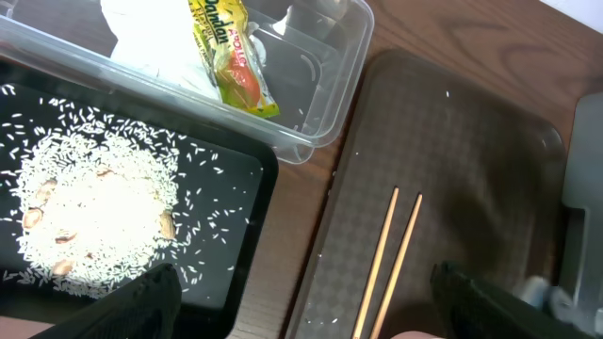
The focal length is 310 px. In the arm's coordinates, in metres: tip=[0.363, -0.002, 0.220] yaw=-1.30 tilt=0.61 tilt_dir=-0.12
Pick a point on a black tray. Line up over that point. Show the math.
Black tray: pixel (254, 234)
Where the gripper would land: (245, 223)
Gap right in the image ≈ 0.009 m
Gap up in the image ≈ -0.011 m
Image right, in the arm's axes = (cos(yaw), sin(yaw)) = (cos(-1.30), sin(-1.30)) = (0.267, -0.964)
Image up, in the arm's axes = (-sin(yaw), cos(yaw)) = (0.964, 0.267)
Move = gap right × image right + gap up × image up = 0.009 × (0.267, -0.964) + (-0.011) × (0.964, 0.267) = (-0.008, -0.012) m
Goal = tip + move = (0.363, -0.002) + (-0.008, -0.012) = (0.355, -0.014) m
Distance to move = √((-0.008)² + (-0.012)²) = 0.014 m
Already lined up (within 0.02 m)? 0.014 < 0.02, so yes
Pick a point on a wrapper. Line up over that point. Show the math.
Wrapper: pixel (231, 61)
Where the gripper would land: (245, 223)
Gap right in the image ≈ -0.020 m
Gap up in the image ≈ 0.152 m
Image right, in the arm's axes = (cos(yaw), sin(yaw)) = (cos(-1.30), sin(-1.30)) = (0.267, -0.964)
Image up, in the arm's axes = (-sin(yaw), cos(yaw)) = (0.964, 0.267)
Move = gap right × image right + gap up × image up = -0.020 × (0.267, -0.964) + 0.152 × (0.964, 0.267) = (0.141, 0.060) m
Goal = tip + move = (0.363, -0.002) + (0.141, 0.060) = (0.504, 0.058) m
Distance to move = √(0.141² + 0.060²) = 0.153 m
Already lined up (within 0.02 m)? 0.153 ≥ 0.02, so no
